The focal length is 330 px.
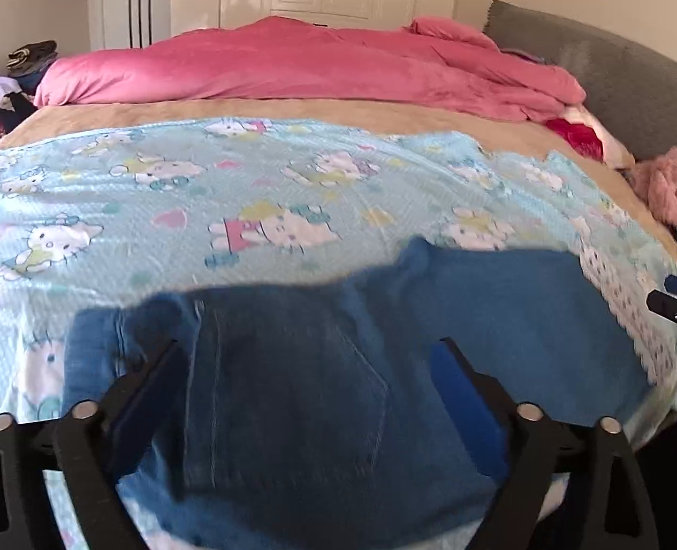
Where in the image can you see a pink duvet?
(306, 59)

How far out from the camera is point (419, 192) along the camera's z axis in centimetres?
40.4

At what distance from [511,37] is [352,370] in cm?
216.6

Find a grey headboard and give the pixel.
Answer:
[653,92]

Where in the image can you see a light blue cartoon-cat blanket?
(198,193)

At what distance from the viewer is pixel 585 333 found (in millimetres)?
249

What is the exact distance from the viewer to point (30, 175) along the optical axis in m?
0.316

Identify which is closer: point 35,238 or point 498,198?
point 35,238

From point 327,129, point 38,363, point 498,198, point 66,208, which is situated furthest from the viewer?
point 327,129

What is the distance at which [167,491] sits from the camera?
0.361 ft

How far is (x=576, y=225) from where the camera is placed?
0.424 metres

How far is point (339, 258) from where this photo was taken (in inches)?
11.76

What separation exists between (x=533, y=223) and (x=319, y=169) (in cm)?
30.7

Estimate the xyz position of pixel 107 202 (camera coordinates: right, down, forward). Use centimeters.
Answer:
(-25.6, -7.9, 29.7)

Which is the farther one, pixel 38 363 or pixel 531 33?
pixel 531 33

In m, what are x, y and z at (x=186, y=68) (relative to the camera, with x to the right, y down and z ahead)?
(-0.321, -0.449, 0.556)

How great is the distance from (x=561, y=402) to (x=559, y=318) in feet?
0.289

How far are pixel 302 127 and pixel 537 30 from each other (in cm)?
180.3

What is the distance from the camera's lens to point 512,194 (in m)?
0.461

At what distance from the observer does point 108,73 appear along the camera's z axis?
1.667 feet
